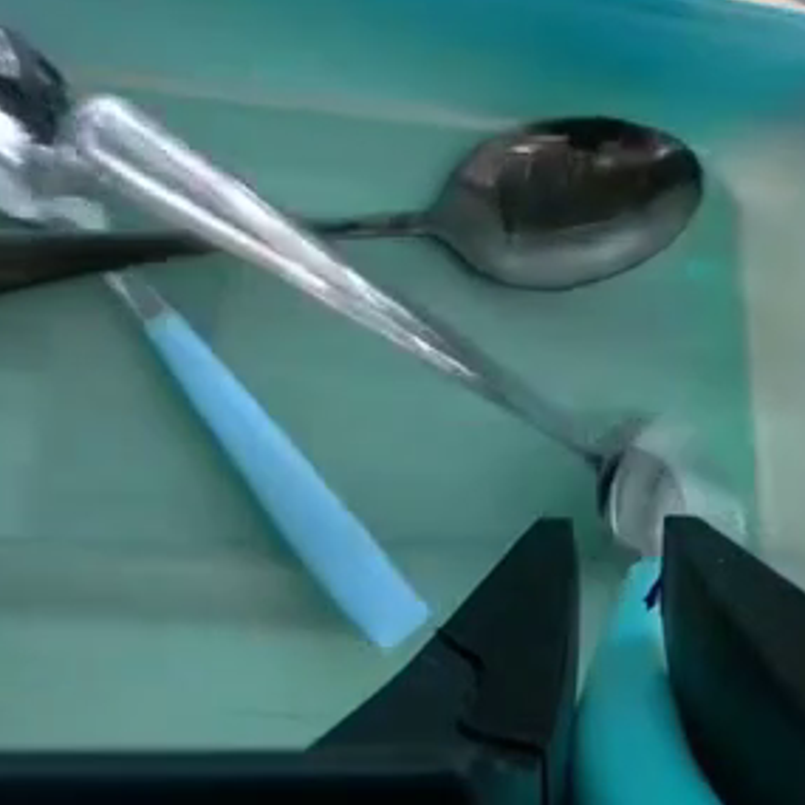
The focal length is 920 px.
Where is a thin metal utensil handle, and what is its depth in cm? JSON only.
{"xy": [128, 156], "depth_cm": 19.4}
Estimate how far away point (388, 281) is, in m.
0.22
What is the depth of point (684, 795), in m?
0.07
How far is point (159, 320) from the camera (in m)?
0.20
